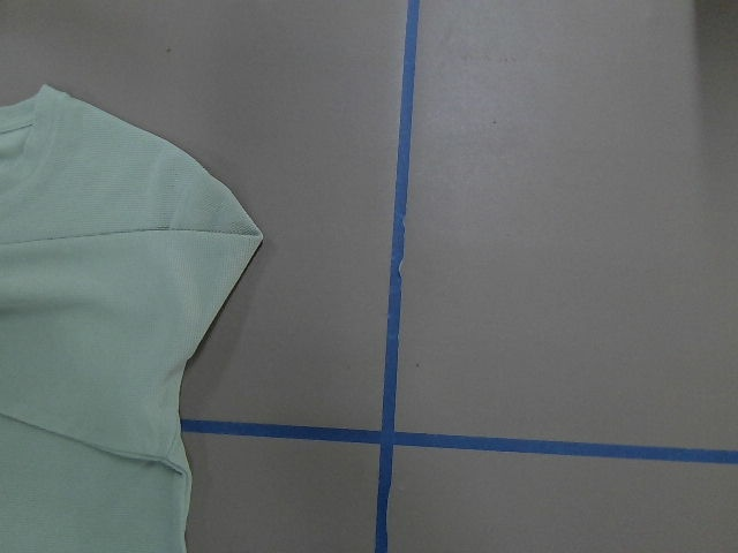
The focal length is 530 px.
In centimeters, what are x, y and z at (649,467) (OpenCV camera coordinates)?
(21.3, 14.7, 40.5)

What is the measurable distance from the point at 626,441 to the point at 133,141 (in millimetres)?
471

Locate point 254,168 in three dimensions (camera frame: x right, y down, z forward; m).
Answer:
(-0.099, -0.090, 0.454)

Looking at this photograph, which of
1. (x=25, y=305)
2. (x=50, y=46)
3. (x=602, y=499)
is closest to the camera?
(x=602, y=499)

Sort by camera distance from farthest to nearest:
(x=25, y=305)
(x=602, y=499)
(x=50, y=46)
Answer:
(x=50, y=46) > (x=25, y=305) > (x=602, y=499)

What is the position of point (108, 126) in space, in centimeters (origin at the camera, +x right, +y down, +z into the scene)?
(-22.6, -12.9, 46.1)

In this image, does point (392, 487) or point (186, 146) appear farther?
point (186, 146)

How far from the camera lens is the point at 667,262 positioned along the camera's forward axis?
430mm

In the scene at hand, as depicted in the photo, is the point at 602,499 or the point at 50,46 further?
the point at 50,46

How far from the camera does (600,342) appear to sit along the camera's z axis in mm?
421

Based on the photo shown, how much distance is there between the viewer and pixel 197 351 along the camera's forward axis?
0.429m

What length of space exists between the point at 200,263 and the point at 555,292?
0.948 feet

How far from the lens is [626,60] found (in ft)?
1.509

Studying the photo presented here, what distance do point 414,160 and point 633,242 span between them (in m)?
0.191

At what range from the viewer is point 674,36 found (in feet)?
1.517

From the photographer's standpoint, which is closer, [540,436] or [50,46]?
[540,436]

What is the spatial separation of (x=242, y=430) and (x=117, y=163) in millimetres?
250

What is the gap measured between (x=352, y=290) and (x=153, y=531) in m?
0.238

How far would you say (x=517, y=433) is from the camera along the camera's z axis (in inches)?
16.20

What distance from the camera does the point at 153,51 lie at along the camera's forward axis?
0.474 metres

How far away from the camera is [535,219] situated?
1.440 ft

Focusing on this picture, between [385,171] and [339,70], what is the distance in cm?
10.1

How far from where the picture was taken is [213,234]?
0.440m
